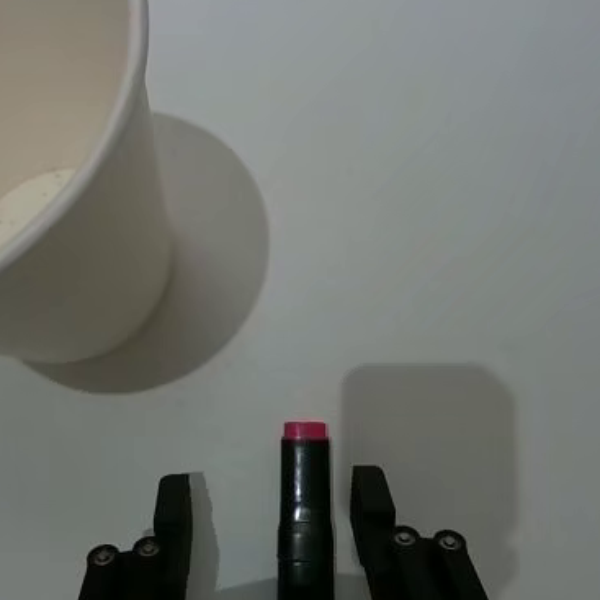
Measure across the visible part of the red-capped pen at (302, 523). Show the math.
True size ≈ 1.5 cm
Edge pixels: (280, 523), (332, 523)
Apparent size = 332 - 280 = 52 px
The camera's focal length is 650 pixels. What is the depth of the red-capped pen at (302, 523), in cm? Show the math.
Distance from the camera = focal length · true size / apparent size = 650 · 1.5 / 52 = 18.8 cm
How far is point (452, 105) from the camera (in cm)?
21.9
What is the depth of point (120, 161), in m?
0.101
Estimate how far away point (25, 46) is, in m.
0.151
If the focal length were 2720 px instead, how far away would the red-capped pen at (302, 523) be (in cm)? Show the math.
Distance from the camera = focal length · true size / apparent size = 2720 · 1.5 / 52 = 78.5 cm
